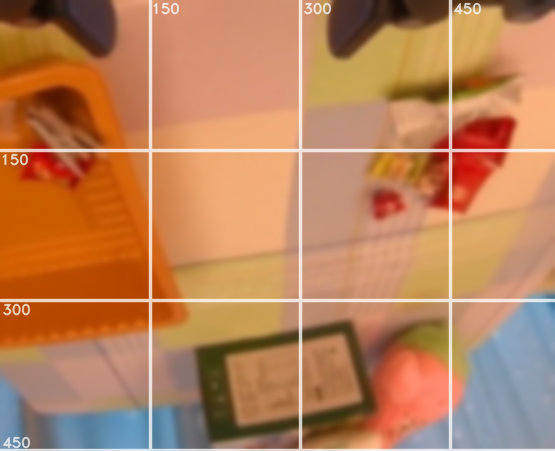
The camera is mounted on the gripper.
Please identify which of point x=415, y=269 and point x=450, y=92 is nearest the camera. Between point x=415, y=269 and point x=450, y=92, the one more in the foreground is point x=450, y=92.
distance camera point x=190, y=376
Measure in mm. Point x=190, y=376 sits 686 mm from the camera.
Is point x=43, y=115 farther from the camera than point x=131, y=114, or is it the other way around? Between point x=131, y=114 and point x=43, y=115, the one that lies farther from the camera is point x=131, y=114.
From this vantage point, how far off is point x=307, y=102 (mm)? Relative to the camera, point x=307, y=102 sits at a depth of 350 mm.
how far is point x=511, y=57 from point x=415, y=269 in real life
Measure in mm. Straight-line distance, point x=415, y=269 to point x=511, y=57: 284 mm.
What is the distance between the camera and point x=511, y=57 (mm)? The scene depth at point x=511, y=57 is 357 mm.
